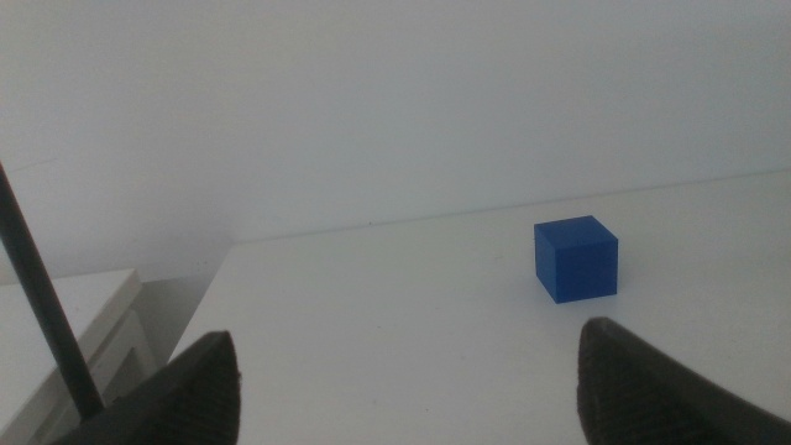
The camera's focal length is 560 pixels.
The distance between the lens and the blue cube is 42 centimeters.
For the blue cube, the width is 7 centimeters.
